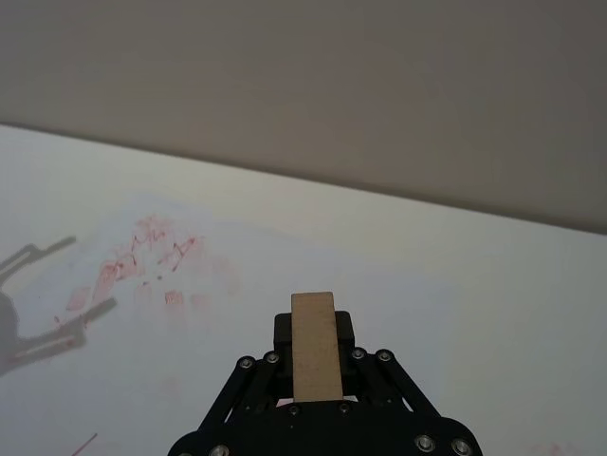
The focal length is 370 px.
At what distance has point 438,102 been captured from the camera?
277 millimetres

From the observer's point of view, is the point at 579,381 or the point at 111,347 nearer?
the point at 579,381

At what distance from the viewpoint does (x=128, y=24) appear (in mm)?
342

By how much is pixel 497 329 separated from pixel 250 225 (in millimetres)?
204

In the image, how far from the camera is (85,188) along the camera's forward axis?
14.34 inches

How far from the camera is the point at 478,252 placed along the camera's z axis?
28.9cm

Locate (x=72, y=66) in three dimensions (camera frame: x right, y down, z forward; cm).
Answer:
(-25.4, -18.0, 41.1)

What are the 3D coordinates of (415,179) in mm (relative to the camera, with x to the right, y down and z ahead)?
(100, -43, 327)

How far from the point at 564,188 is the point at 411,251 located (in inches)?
4.77

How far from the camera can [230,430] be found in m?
0.104

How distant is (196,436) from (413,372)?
0.538 ft

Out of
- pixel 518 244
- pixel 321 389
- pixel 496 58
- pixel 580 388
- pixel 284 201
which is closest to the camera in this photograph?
pixel 321 389

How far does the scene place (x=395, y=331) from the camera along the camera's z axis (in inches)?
9.80

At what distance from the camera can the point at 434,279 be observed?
275mm

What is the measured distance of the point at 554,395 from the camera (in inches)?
8.47

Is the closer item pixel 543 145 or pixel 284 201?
pixel 543 145

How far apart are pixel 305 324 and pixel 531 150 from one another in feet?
0.733

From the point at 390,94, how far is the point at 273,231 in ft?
0.475

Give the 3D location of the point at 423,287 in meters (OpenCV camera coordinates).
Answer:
(0.089, 0.043, 0.271)

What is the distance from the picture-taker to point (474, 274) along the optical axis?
0.275 meters

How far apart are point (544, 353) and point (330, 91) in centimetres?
24.4

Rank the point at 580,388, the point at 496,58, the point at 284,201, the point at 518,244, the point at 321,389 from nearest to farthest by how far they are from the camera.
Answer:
the point at 321,389 → the point at 580,388 → the point at 496,58 → the point at 518,244 → the point at 284,201
